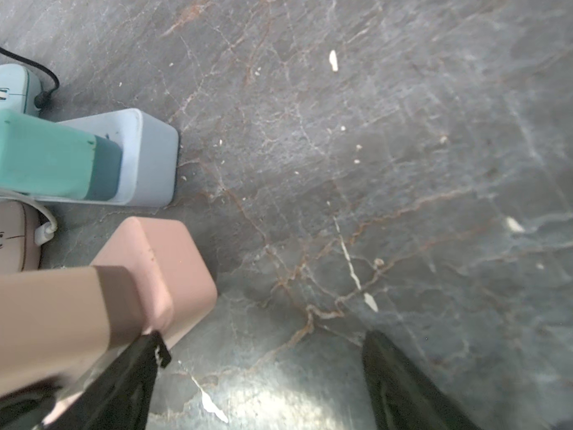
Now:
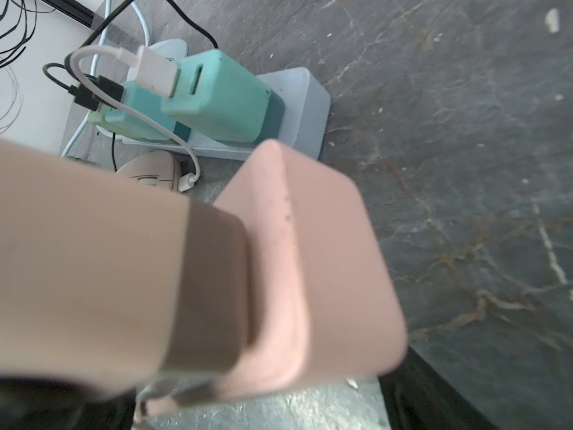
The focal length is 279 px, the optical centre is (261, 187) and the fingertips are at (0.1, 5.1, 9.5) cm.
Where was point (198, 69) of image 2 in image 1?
out of view
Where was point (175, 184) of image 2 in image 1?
[30, 238]
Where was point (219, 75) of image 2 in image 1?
[7, 141]
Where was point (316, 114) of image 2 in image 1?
[160, 153]
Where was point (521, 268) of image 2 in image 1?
[332, 281]
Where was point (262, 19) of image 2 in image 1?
[107, 43]
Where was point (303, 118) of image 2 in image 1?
[141, 164]
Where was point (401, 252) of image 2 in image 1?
[249, 280]
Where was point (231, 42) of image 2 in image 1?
[79, 67]
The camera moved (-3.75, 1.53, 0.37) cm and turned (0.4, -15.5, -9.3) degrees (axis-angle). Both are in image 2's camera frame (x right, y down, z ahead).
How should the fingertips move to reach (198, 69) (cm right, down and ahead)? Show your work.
In image 1: out of view, so can't triangulate
Depth by eye ≈ 11.8 cm
Right of the camera ≈ -2.7 cm
Down from the camera ≈ -4.6 cm
From the fingertips = (right, down, depth) - fingertips = (-2.7, -4.6, 11.8) - (0.1, 5.1, 9.5) = (-2.8, -9.7, 2.3) cm
Is that point where the fingertips would close? no
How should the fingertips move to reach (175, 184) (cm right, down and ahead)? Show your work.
In image 1: (30, 238)
Lens distortion: small
With the camera's turn undone = (30, 238) rotated by (-0.4, 15.5, 9.3) degrees = (132, 205)
Parallax in x = 132 - 175 = -43 px
Pixels from centre = 132 - 261 = -129 px
Depth = (focal length × move right - pixels from centre × move ahead) / parallax = (279 × (-3.75) - (-129) × 0.37) / (-43) = (-1046.25 - (-47.73)) / (-43) = -998.52 / (-43) = 23.2 cm
Right of the camera = (x - centre x) × depth / focal length = (175 - 261) × 23.2 / 279 = -7.2 cm
Down from the camera = (y - centre y) × depth / focal length = (184 - 187) × 23.2 / 279 = -0.2 cm
From the fingertips = (right, down, depth) - fingertips = (-7.2, -0.2, 23.2) - (0.1, 5.1, 9.5) = (-7.3, -5.3, 13.7) cm
Is that point where the fingertips would close? no
